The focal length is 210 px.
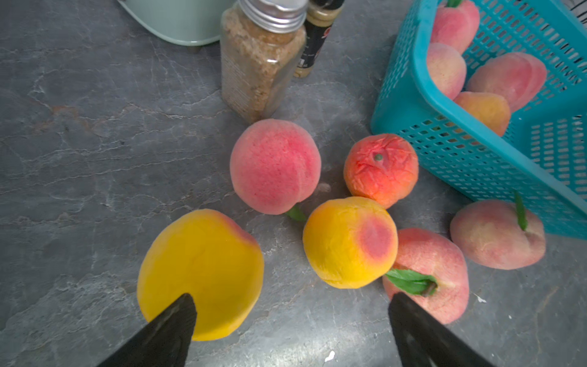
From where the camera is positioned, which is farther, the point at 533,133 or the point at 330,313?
the point at 533,133

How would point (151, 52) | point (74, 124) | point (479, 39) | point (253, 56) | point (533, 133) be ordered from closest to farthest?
point (253, 56), point (74, 124), point (151, 52), point (479, 39), point (533, 133)

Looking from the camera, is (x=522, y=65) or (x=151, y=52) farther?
(x=522, y=65)

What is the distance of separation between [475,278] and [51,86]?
0.494m

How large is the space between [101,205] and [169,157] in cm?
6.1

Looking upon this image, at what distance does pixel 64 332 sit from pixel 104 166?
11.5 cm

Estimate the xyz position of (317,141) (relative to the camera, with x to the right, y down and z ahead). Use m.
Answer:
(0.030, -0.048, 0.237)

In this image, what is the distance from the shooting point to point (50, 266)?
5.87 inches

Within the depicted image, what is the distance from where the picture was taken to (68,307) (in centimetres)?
14.8

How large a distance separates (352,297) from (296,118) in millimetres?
191

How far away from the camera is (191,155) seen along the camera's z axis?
19.2 cm

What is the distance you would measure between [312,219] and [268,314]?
0.092 meters

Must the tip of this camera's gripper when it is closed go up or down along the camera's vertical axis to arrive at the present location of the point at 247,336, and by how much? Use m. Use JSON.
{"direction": "down", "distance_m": 0.073}

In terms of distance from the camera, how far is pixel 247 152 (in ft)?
0.471

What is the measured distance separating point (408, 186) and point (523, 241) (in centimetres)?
14.3

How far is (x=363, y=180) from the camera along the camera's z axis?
0.184 metres

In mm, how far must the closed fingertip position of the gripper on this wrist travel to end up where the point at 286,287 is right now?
109

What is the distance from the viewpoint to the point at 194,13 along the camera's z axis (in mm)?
171

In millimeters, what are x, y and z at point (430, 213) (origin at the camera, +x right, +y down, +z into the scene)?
(182, 34, 268)

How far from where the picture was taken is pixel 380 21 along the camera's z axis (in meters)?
0.309

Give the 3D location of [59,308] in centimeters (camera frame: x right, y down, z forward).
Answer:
(-16.6, 8.2, 14.6)

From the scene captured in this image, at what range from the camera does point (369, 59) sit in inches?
11.30

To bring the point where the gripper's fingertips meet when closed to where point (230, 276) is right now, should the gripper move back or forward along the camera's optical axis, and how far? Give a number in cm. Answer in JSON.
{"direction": "forward", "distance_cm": 2.7}

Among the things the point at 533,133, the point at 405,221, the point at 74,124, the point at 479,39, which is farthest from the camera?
the point at 533,133

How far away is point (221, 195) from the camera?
7.62 inches

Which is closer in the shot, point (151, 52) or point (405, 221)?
point (151, 52)

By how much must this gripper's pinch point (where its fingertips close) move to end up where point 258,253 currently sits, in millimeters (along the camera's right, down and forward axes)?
(-24, -5, 53)
